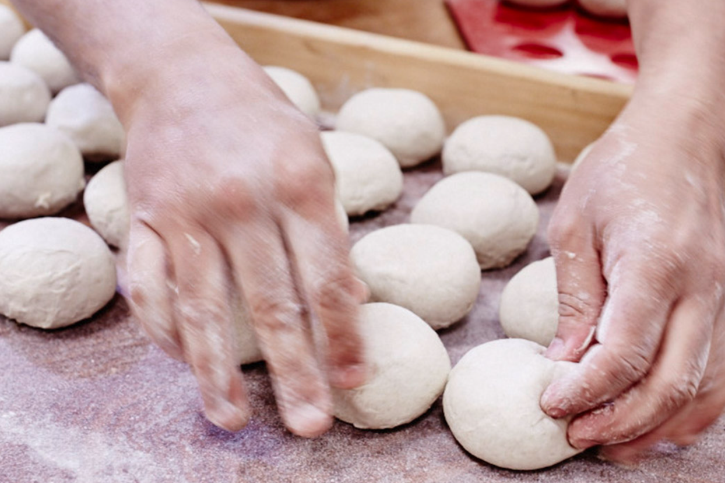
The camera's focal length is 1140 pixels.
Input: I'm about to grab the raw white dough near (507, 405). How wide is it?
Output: 6 centimeters
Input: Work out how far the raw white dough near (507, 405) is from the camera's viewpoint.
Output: 50 centimeters
